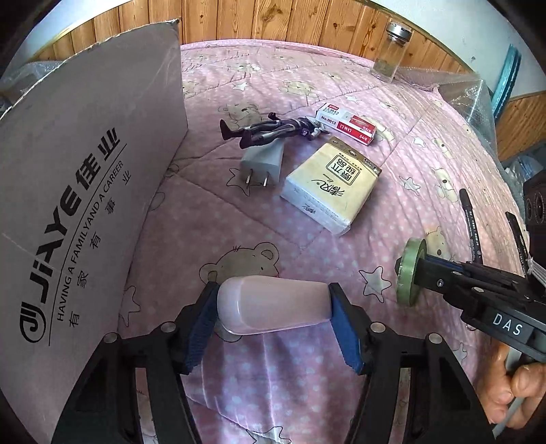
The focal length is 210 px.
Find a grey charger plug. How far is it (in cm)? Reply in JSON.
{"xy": [263, 161], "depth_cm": 17.2}
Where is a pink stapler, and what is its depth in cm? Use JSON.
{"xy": [259, 307], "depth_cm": 7.9}
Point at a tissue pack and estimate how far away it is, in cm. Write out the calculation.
Position in the image: (331, 184)
Edge pixels: (303, 162), (363, 205)
Apparent span = sqrt((363 - 303)^2 + (205 - 162)^2) = 74 px
Physical span ≈ 5.9 cm
Depth = focal length * physical span / apparent span = 210 * 5.9 / 74 = 16.7 cm
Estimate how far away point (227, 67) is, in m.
0.312
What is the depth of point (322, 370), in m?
0.114
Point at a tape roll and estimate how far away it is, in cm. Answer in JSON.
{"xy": [408, 273], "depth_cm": 12.2}
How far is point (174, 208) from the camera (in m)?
0.156
